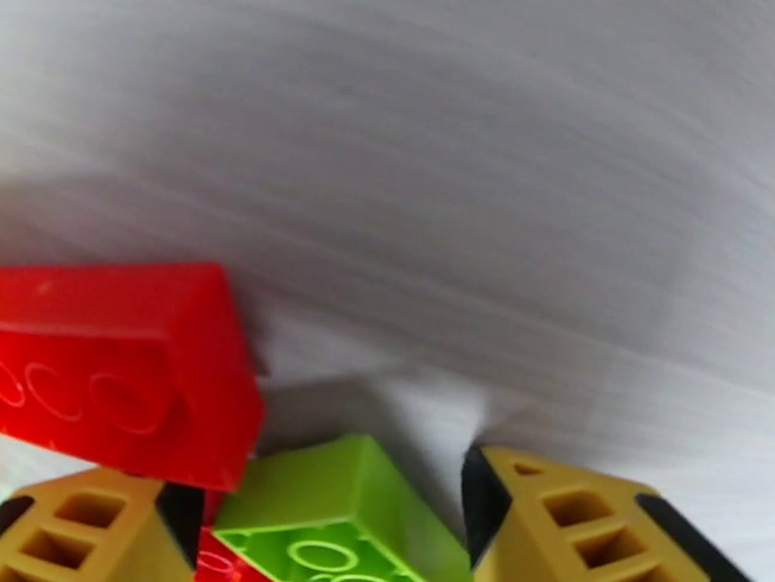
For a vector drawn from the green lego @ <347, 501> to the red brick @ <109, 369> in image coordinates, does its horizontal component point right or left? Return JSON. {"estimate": "left"}
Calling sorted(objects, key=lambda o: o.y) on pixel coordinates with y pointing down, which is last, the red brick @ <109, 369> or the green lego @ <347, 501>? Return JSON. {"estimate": "the green lego"}
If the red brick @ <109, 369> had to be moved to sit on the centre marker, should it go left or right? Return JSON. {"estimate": "right"}
